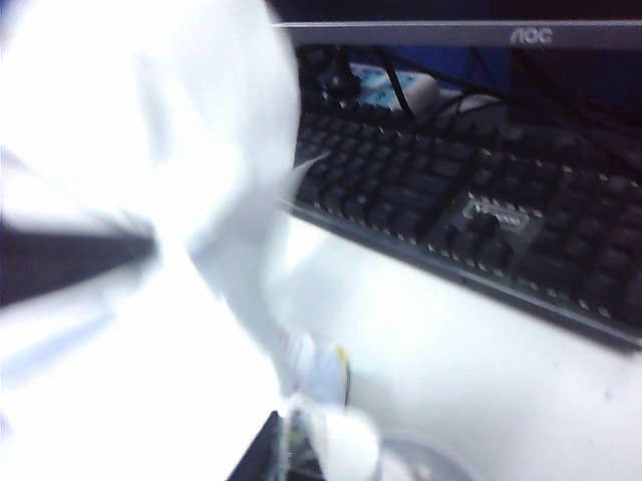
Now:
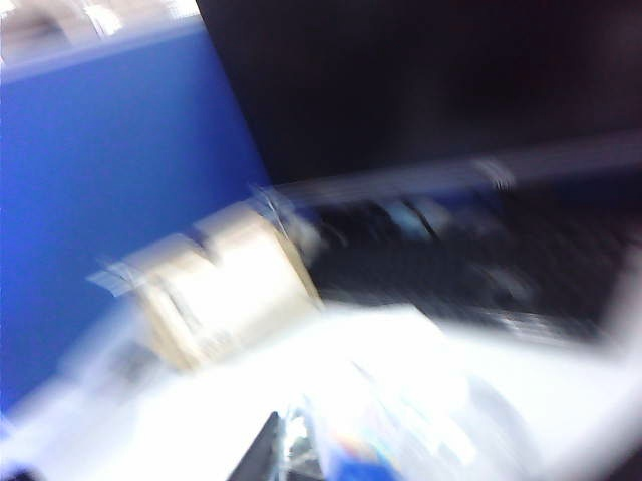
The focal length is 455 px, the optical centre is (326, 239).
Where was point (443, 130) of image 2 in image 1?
out of view
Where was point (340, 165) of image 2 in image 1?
out of view
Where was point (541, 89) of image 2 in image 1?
out of view
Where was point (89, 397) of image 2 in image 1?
out of view
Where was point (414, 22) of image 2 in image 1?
out of view
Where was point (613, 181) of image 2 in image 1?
out of view
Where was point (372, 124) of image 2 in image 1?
out of view
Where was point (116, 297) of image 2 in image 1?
out of view
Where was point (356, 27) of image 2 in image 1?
out of view
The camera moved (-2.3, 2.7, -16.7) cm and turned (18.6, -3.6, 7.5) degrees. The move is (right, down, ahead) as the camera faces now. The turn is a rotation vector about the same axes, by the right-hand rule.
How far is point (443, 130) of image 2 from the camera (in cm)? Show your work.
In image 1: out of view, so can't triangulate
Estimated depth ≈ 46.6 cm
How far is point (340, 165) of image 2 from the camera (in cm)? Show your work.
In image 1: out of view, so can't triangulate
Estimated depth ≈ 55.0 cm
